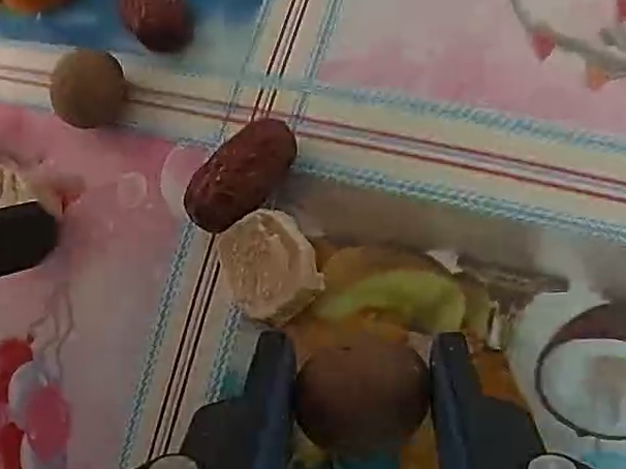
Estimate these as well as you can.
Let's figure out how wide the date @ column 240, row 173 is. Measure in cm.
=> 1.7 cm
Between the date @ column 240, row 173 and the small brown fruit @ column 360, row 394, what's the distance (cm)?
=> 5.7 cm
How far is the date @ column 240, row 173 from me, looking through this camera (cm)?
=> 14.1 cm
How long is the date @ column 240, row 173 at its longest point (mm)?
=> 31 mm
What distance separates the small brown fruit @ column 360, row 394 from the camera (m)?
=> 0.112 m
